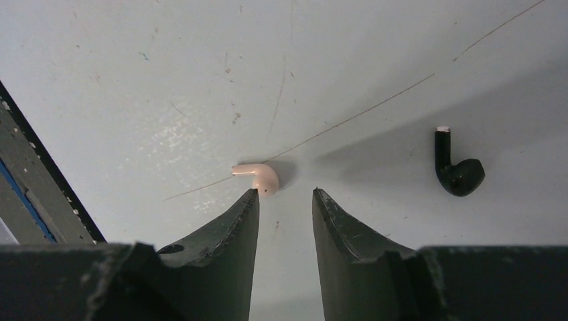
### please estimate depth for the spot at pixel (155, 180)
8.1 inches

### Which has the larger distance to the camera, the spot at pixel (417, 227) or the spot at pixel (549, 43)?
the spot at pixel (417, 227)

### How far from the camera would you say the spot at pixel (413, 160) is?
5.5 inches

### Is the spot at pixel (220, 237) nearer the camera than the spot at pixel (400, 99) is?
yes

